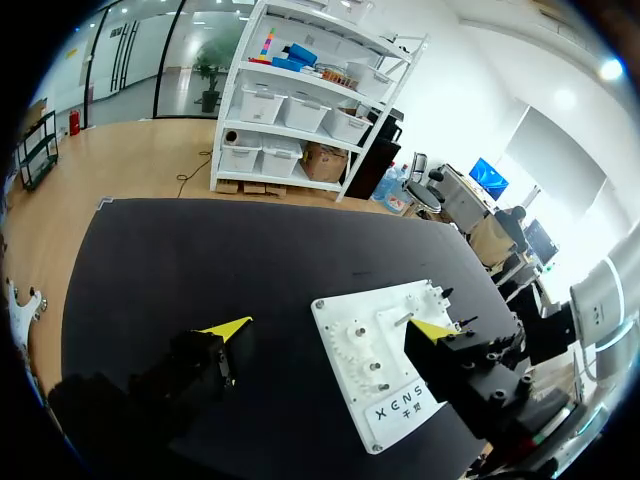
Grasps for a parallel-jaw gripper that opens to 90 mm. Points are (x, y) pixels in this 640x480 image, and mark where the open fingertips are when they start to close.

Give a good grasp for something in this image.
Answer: [[345, 306], [372, 349]]

